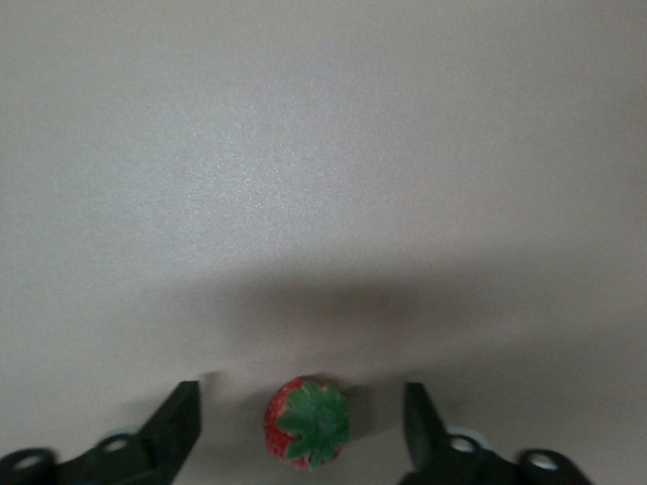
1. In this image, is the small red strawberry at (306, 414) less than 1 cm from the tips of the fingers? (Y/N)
N
